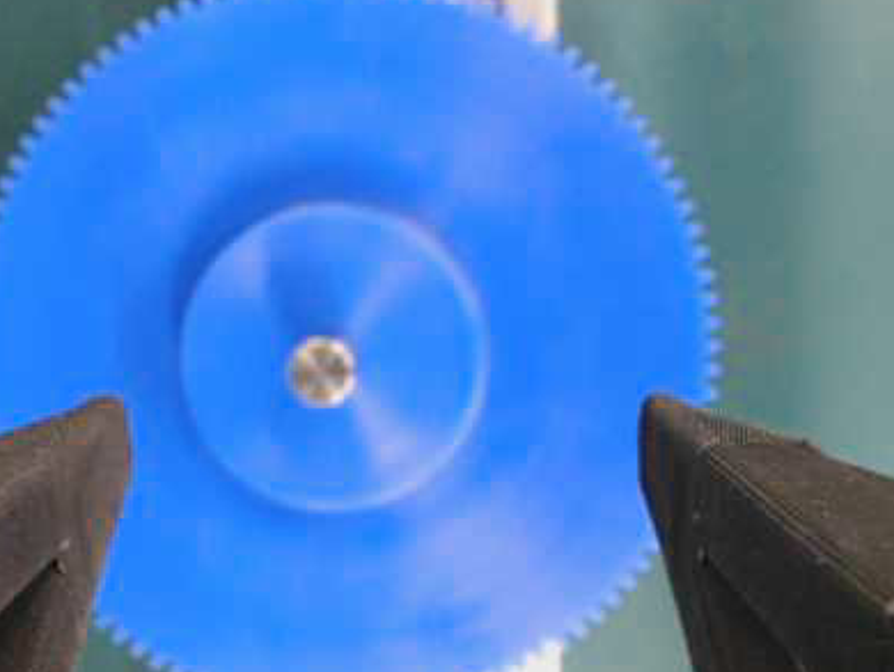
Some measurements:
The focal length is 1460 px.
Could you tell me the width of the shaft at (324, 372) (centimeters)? 1.2 cm
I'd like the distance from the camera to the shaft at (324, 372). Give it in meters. 0.263 m
